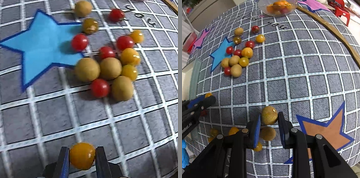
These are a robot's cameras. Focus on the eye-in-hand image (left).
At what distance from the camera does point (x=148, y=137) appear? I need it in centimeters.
16.3 cm
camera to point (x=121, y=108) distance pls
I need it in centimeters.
17.1 cm
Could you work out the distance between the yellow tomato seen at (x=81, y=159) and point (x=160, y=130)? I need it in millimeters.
112 mm
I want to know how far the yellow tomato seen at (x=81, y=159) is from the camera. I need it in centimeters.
10.5 cm
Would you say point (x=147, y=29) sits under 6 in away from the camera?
no
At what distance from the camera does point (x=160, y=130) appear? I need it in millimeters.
170 mm
